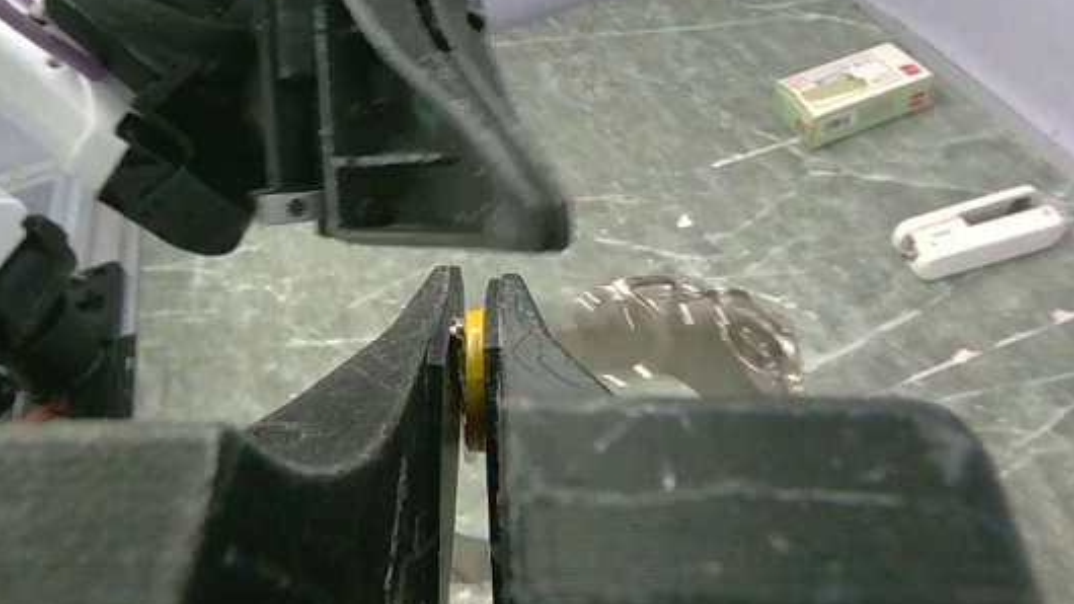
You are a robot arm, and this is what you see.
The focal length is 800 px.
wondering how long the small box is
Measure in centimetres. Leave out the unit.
11.9
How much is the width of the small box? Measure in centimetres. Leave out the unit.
6.1
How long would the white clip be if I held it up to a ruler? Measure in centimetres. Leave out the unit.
10.5
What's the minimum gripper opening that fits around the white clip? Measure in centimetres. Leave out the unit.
4.5
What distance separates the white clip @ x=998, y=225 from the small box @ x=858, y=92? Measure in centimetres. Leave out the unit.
15.3
